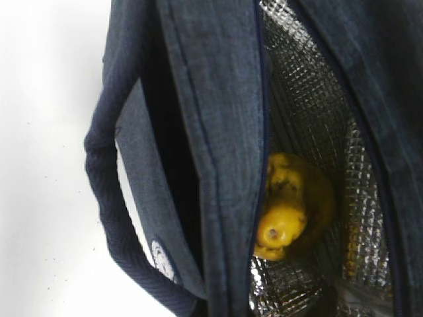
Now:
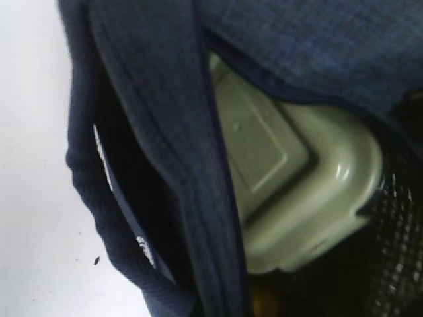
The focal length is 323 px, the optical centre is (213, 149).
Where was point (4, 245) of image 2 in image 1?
[12, 231]
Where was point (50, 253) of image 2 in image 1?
[61, 242]
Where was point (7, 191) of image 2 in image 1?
[17, 174]
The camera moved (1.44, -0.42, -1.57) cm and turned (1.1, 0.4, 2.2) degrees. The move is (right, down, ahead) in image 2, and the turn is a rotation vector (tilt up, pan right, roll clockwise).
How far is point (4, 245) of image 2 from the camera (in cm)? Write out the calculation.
In image 1: (12, 231)
Lens distortion: small
With the camera's turn undone = (12, 231) rotated by (-1.1, -0.4, -2.2) degrees = (11, 246)
Disparity in x = 11 − 4 = 7 px, too small to triangulate
Depth by eye ≈ 21.1 cm
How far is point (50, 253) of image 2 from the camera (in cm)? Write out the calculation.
In image 1: (61, 242)
Lens distortion: small
With the camera's turn undone = (61, 242) rotated by (-1.1, -0.4, -2.2) degrees = (61, 255)
Disparity in x = 61 − 50 = 11 px
Pixels from centre = 61 − 213 = -152 px
Depth = (focal length × move right − pixels from centre × move ahead) / disparity = (323 × 1.44 − (-152) × (-1.57)) / 11 = (465.12 − 238.64) / 11 = 226.48 / 11 = 20.6 cm
